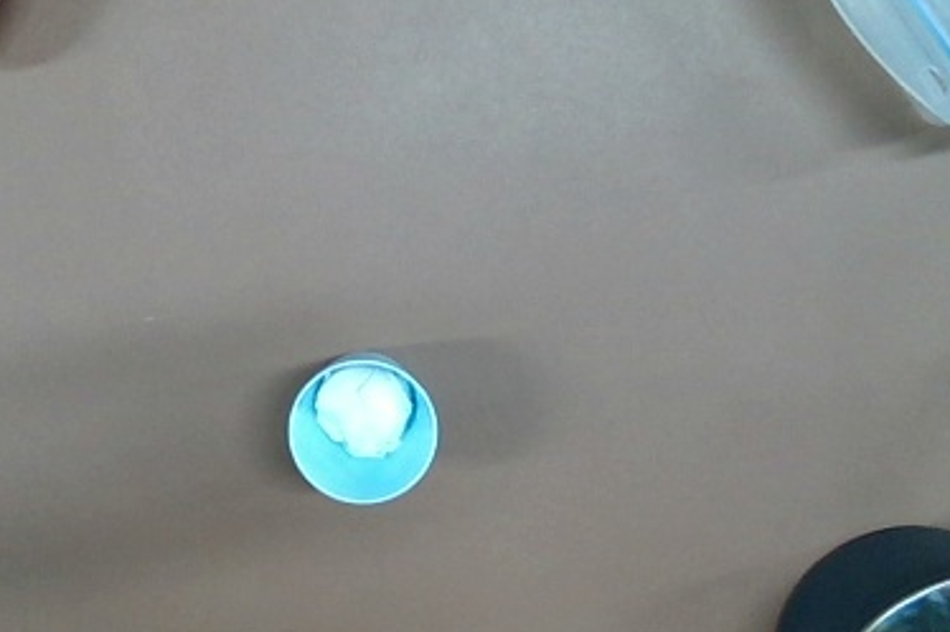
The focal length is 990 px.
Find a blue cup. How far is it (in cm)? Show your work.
Pixel: (351, 478)
Opposite edges: (311, 379), (415, 483)
Apparent size = sqrt((415 - 311)**2 + (483 - 379)**2) = 147 px
Physical size ~ 8.5 cm
Depth = focal length * physical size / apparent size = 990 * 8.5 / 147 = 57.2 cm
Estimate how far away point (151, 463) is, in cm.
59.8
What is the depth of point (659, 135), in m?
0.55
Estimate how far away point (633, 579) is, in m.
0.61
